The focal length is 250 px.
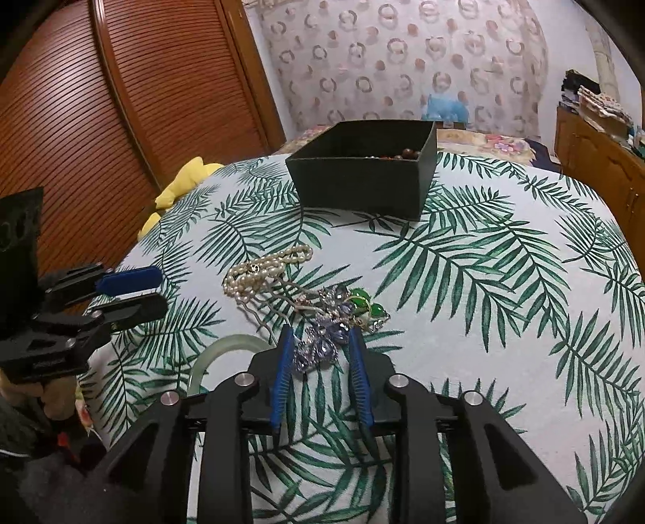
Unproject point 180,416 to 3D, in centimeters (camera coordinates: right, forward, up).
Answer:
(-4.4, 5.9, -4.5)

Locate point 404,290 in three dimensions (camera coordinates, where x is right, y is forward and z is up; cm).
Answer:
(5.6, 16.1, -1.2)

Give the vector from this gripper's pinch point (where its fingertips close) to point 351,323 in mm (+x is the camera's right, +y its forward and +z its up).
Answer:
(17, 17, 6)

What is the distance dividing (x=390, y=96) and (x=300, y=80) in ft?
2.636

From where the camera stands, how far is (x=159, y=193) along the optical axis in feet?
2.762

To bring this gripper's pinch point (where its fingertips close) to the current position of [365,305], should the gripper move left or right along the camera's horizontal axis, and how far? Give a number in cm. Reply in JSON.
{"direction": "right", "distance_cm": 2.6}

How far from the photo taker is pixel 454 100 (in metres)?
1.359

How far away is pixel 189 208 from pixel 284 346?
0.366m

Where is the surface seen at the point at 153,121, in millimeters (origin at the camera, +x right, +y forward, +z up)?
(-668, 684, 598)

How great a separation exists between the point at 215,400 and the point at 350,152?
32.0cm

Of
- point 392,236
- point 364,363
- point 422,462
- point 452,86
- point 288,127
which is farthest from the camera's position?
point 288,127

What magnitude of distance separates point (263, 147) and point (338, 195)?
1.298 meters

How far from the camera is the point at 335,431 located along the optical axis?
11.1 cm

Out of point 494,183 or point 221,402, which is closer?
point 221,402

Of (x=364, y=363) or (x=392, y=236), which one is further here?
(x=392, y=236)

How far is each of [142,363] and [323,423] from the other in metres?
0.171

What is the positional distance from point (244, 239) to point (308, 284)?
106 millimetres

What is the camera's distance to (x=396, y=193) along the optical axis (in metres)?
0.193

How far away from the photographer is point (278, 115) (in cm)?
207.2

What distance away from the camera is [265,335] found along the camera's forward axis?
16.4cm

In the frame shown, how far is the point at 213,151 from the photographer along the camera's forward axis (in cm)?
100.6

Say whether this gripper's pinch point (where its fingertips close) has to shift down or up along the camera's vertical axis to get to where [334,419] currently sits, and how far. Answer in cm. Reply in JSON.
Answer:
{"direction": "down", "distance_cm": 4.2}

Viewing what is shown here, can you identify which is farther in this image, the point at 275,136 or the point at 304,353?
the point at 275,136

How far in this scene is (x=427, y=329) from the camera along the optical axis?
137 millimetres

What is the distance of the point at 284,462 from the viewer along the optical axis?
10.4cm

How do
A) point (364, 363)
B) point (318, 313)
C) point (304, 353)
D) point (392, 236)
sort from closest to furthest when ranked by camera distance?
point (364, 363)
point (304, 353)
point (318, 313)
point (392, 236)

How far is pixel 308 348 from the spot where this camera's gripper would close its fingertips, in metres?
0.022
